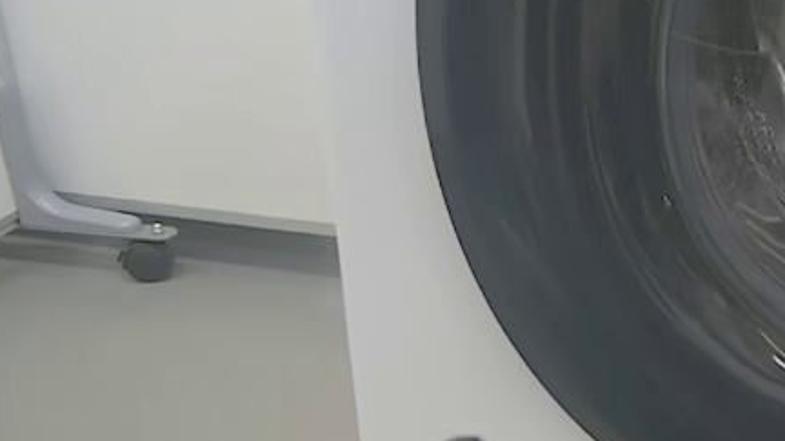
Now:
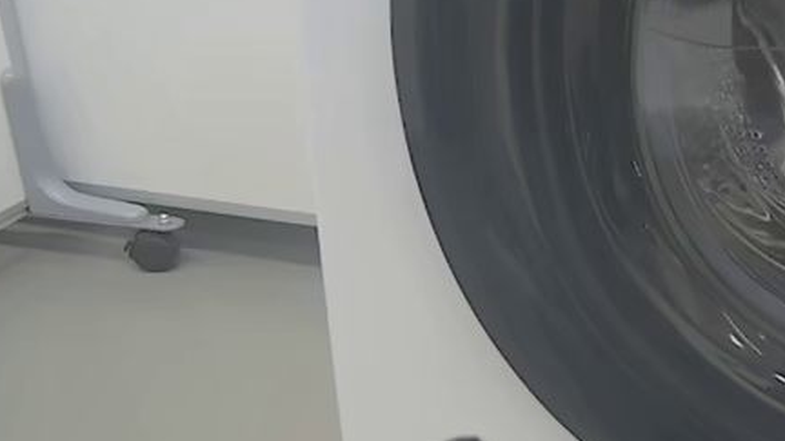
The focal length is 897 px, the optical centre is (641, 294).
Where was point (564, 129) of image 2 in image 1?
[588, 135]
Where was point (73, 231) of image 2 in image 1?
[65, 242]
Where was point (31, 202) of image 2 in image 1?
[22, 213]
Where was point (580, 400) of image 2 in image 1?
[605, 407]
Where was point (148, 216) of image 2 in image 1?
[140, 226]
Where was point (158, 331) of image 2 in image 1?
[156, 342]
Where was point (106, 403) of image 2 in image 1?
[105, 417]
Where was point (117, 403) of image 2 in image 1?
[117, 417]
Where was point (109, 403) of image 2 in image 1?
[109, 417]
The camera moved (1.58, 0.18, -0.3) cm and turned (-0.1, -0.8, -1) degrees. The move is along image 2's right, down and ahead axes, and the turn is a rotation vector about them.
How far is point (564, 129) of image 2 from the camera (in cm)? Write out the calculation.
Same point in image 1: (588, 135)
Lens distortion: small
With the camera's turn undone = (588, 135) rotated by (0.1, 0.8, 1) degrees = (603, 133)
Parallax in x = 603 − 564 = 39 px
Pixels from centre = 603 − 641 = -38 px
Depth = (focal length × move right − pixels from centre × move ahead) / parallax = (897 × 1.58 − (-38) × (-0.3)) / 39 = (1417.26 − 11.4) / 39 = 1405.86 / 39 = 36.0 cm
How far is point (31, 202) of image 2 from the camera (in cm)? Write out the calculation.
Same point in image 1: (22, 213)
Lens distortion: too large to triangulate
Depth by eye ≈ 100.2 cm
